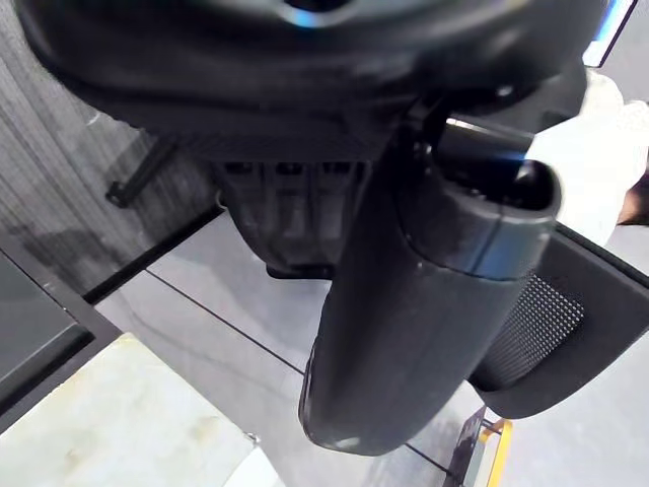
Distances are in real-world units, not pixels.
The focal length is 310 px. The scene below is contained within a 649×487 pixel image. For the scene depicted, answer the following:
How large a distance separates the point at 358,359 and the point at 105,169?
3.236 feet

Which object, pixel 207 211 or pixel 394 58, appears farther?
pixel 207 211

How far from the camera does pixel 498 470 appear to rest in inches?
19.91

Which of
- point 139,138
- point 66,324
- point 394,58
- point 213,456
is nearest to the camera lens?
point 394,58

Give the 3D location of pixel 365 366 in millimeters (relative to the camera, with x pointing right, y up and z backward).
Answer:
(5, -23, -64)

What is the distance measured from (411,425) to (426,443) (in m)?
0.713

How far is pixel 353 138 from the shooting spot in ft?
0.200

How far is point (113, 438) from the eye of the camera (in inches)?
8.47

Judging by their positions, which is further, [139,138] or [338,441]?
[139,138]

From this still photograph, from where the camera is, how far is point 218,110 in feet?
0.163

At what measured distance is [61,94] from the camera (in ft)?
2.193

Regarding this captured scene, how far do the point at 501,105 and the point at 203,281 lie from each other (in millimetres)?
994

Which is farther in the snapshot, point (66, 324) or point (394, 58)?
point (66, 324)

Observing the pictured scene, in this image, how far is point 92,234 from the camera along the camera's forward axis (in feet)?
2.725

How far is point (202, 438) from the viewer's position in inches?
8.50

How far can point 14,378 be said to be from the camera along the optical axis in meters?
0.245

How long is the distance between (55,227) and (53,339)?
66.6 centimetres

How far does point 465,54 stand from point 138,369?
0.302 m

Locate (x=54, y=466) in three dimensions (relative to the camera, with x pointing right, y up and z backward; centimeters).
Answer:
(-19.1, -14.2, -20.2)

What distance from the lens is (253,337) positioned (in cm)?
81.2

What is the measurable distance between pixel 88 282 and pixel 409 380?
1082 mm

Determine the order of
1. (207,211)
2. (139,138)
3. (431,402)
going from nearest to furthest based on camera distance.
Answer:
(431,402) < (139,138) < (207,211)

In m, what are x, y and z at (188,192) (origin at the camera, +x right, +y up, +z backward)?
(-0.513, 0.209, -1.048)
